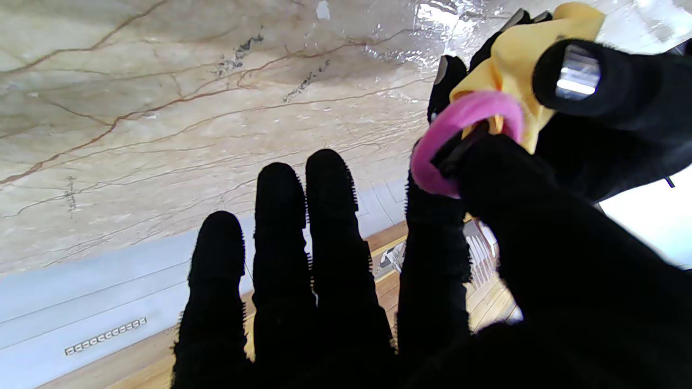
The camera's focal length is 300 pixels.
[request] How far away from the viewer does pixel (x=22, y=235) sit?
A. 23.7 centimetres
B. 11.9 centimetres
[reply] A
[request] How far away from the viewer does pixel (x=367, y=162) sit?
A. 25.3 centimetres
B. 46.3 centimetres
[reply] B
[request] How far away from the viewer does pixel (x=184, y=119) sit?
A. 9.5 centimetres
B. 4.9 centimetres
C. 18.3 centimetres
D. 35.6 centimetres
[reply] C
